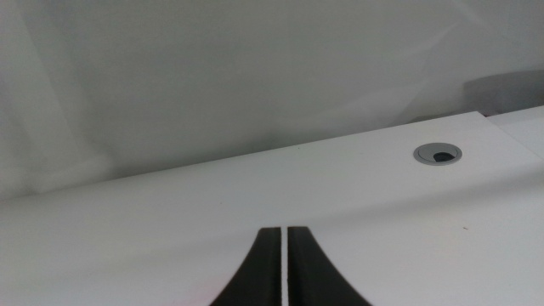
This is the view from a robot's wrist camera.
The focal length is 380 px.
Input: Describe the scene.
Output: A mostly bare white surface, probably a tabletop, stretches across the view, with a plain grey, slightly glossy backdrop behind it. A round grey fitting with a dark opening is set into the surface towards the right. Dark gripper fingers poke in at the bottom edge.
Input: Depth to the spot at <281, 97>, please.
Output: about 58.1cm
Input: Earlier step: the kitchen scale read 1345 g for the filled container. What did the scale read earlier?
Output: 1345 g
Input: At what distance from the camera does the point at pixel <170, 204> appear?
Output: about 51.0cm
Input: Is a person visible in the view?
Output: No, nobody is visible.
